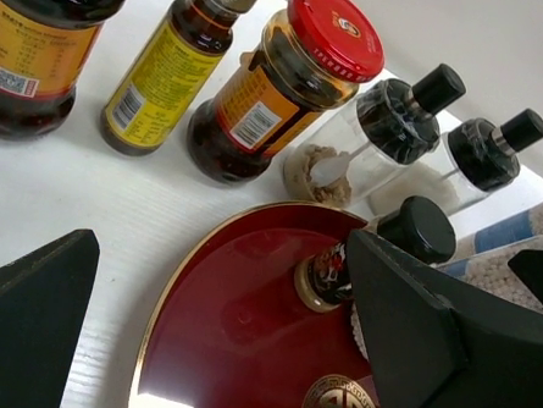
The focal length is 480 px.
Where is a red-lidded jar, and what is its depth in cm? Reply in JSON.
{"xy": [319, 49], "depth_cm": 24.2}
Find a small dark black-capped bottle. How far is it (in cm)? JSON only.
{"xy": [419, 229], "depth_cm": 25.7}
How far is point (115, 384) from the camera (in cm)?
24.0
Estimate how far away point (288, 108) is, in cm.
27.6
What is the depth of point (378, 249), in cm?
12.0
